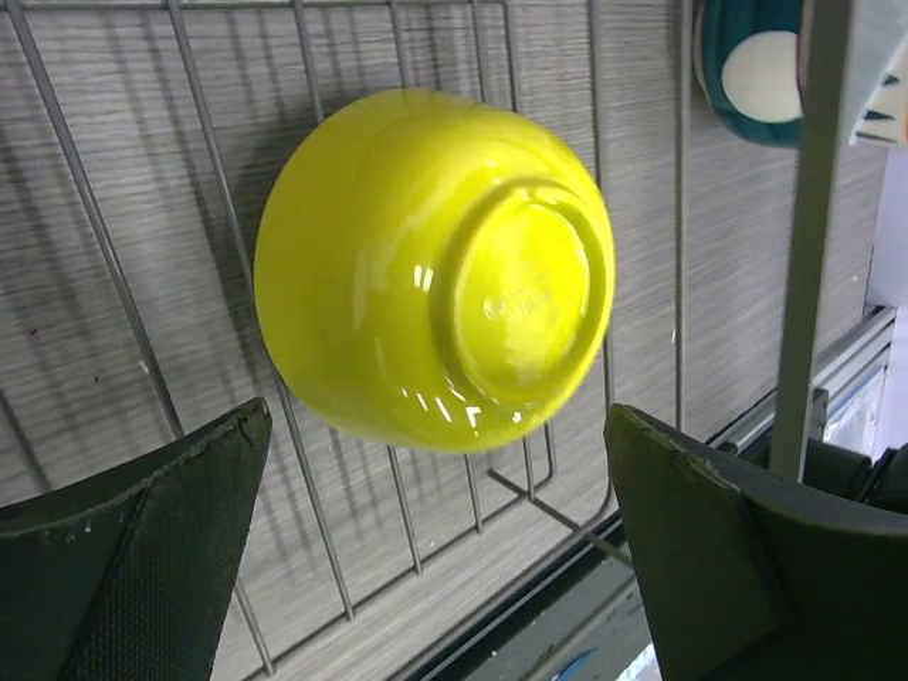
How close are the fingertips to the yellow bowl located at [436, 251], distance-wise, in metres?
0.047 metres.
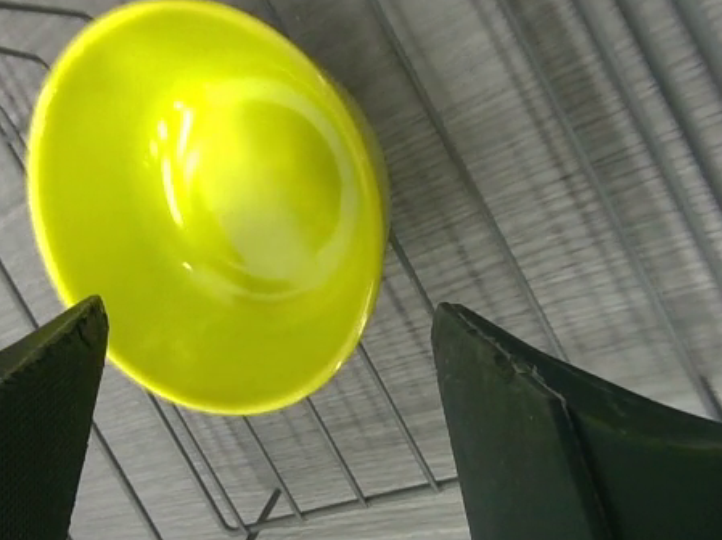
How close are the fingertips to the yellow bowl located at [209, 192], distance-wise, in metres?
0.083 metres.
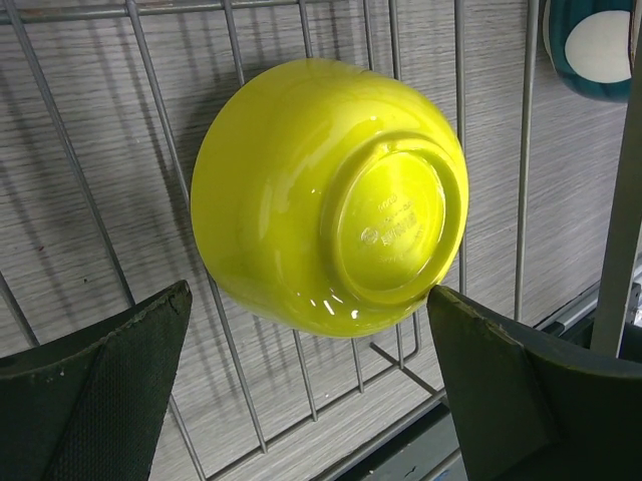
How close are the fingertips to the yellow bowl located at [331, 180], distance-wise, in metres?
0.050 metres.
